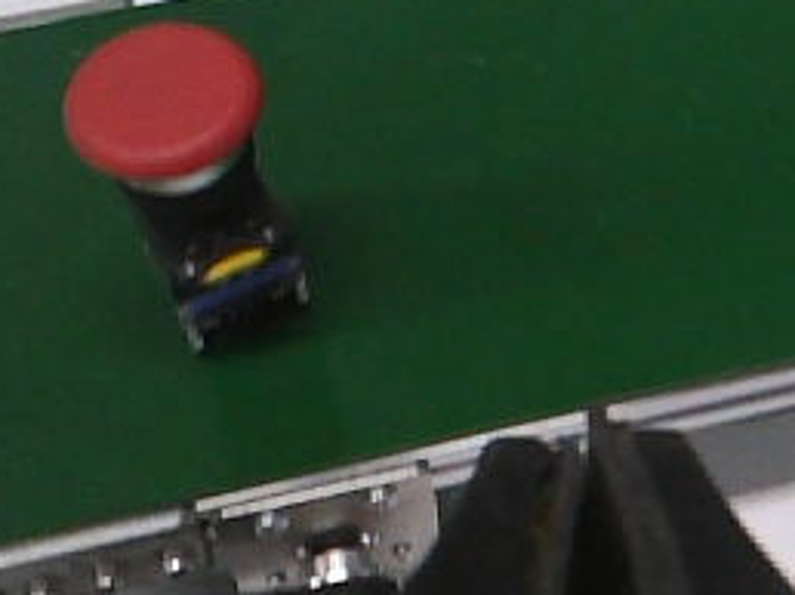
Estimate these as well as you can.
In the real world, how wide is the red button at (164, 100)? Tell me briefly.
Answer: Probably around 3.7 centimeters.
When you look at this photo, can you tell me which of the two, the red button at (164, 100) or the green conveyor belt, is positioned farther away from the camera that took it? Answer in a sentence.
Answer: The more distant is the green conveyor belt.
